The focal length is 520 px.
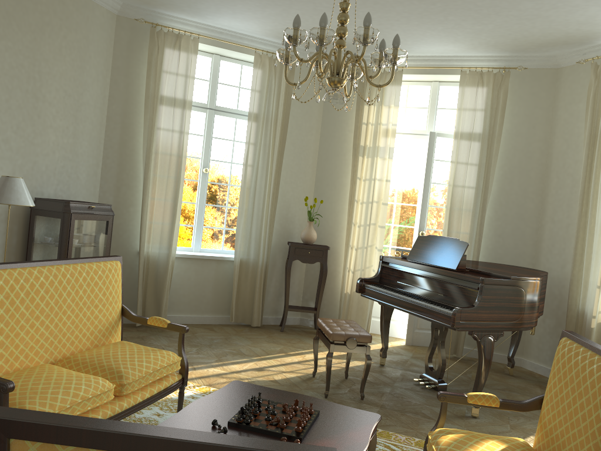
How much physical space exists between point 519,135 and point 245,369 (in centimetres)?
413

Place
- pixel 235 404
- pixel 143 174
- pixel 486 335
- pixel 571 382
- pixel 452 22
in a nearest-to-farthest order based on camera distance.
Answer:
pixel 571 382
pixel 235 404
pixel 486 335
pixel 452 22
pixel 143 174

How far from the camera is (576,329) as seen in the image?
5.37m

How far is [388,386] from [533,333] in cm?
170

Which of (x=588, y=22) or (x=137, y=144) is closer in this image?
(x=588, y=22)

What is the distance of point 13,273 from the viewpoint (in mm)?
2706

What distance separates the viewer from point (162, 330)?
19.5 ft

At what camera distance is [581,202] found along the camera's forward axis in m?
5.34

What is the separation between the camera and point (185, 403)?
388cm

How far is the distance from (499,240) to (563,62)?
84.2 inches

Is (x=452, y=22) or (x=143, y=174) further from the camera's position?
(x=143, y=174)

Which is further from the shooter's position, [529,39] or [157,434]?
[529,39]

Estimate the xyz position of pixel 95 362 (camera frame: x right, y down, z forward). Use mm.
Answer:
(-1144, 764, 2902)

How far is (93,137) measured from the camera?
5713 millimetres

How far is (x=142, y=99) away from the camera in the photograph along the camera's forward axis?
601cm

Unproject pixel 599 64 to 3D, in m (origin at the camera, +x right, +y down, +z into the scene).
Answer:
(3.18, -1.72, 5.54)

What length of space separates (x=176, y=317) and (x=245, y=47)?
3.38m

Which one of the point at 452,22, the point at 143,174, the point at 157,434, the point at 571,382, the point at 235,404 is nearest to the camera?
the point at 157,434

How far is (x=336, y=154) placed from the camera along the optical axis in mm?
6908

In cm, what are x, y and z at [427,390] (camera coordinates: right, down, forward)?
(118, 153, 483)

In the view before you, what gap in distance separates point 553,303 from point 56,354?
508 centimetres

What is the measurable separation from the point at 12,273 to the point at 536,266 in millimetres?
5396

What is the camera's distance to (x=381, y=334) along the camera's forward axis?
18.1 feet
